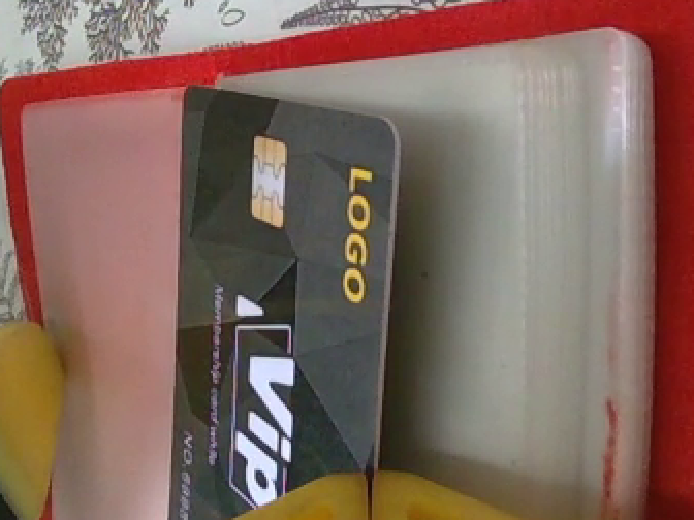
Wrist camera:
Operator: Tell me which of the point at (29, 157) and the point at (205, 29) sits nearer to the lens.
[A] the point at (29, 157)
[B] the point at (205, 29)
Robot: [B] the point at (205, 29)
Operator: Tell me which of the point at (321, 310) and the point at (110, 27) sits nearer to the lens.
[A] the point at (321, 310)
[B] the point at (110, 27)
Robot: [A] the point at (321, 310)
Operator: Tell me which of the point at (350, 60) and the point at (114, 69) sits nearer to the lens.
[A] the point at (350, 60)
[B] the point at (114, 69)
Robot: [A] the point at (350, 60)
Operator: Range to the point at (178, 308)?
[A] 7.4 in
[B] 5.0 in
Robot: [B] 5.0 in
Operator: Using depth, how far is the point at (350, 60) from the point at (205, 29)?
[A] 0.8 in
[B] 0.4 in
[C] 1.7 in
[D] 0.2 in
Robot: [C] 1.7 in
